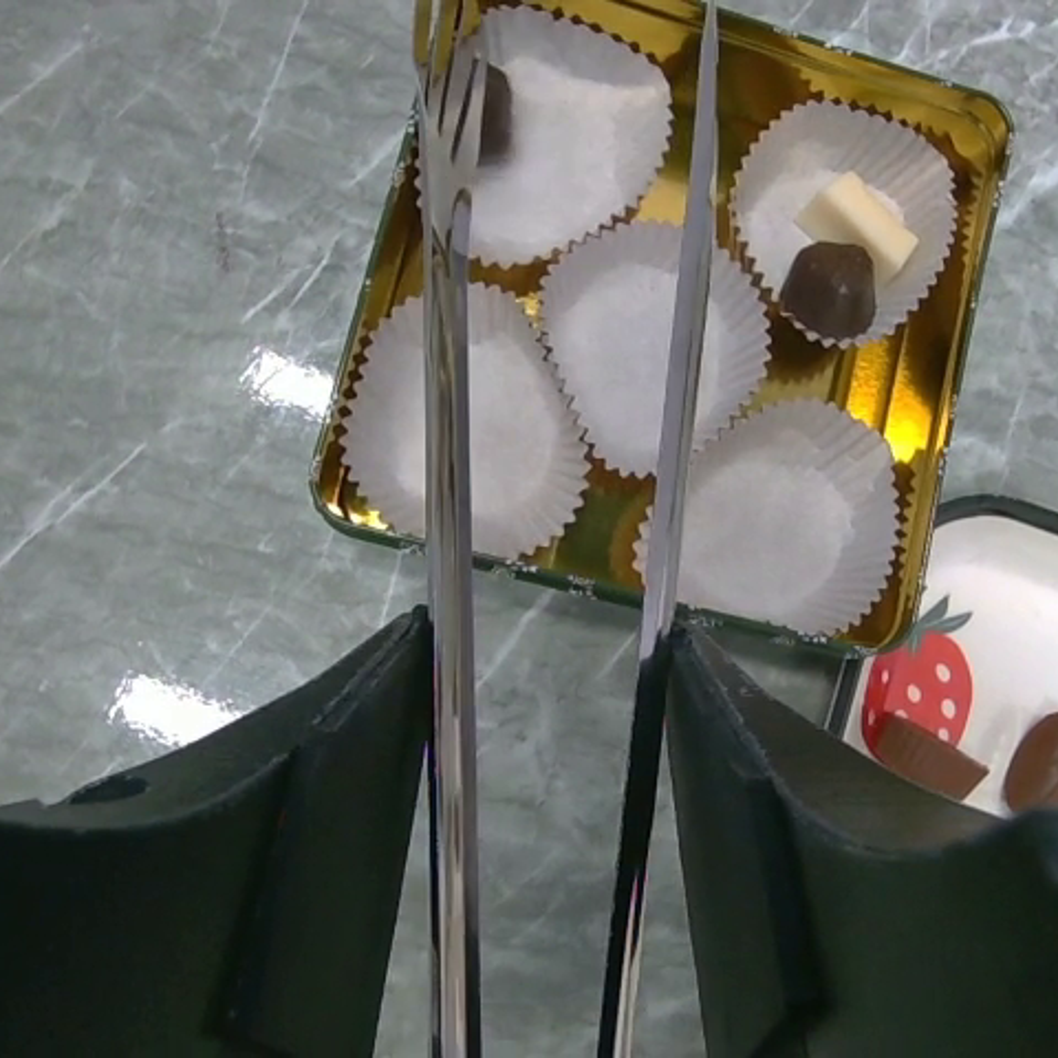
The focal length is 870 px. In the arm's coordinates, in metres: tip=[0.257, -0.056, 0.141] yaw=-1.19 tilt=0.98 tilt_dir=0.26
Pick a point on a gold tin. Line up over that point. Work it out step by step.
Gold tin: pixel (898, 384)
Spot straight below the gripper: (499, 625)
Offset right in the image ≈ 0.119 m
Offset up in the image ≈ 0.074 m
Image right, in the arm's axes = (cos(yaw), sin(yaw)) = (cos(-1.19), sin(-1.19)) = (0.372, -0.928)
Image up, in the arm's axes = (-sin(yaw), cos(yaw)) = (0.928, 0.372)
Move = offset right × image right + offset up × image up = 0.119 × (0.372, -0.928) + 0.074 × (0.928, 0.372) = (0.113, -0.083) m
Target = tip + move = (0.257, -0.056) + (0.113, -0.083) = (0.370, -0.139) m
Length of the move = √(0.113² + (-0.083)²) = 0.140 m
Lined up to begin with (within 0.02 m)? 0.140 ≥ 0.02, so no
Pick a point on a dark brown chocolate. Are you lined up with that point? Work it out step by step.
Dark brown chocolate: pixel (829, 292)
Spot straight below the gripper: (499, 625)
Offset right in the image ≈ 0.099 m
Offset up in the image ≈ 0.104 m
Image right, in the arm's axes = (cos(yaw), sin(yaw)) = (cos(-1.19), sin(-1.19)) = (0.372, -0.928)
Image up, in the arm's axes = (-sin(yaw), cos(yaw)) = (0.928, 0.372)
Move = offset right × image right + offset up × image up = 0.099 × (0.372, -0.928) + 0.104 × (0.928, 0.372) = (0.133, -0.053) m
Target = tip + move = (0.257, -0.056) + (0.133, -0.053) = (0.390, -0.109) m
Length of the move = √(0.133² + (-0.053)²) = 0.143 m
Lined up (within 0.02 m)? 0.143 ≥ 0.02, so no
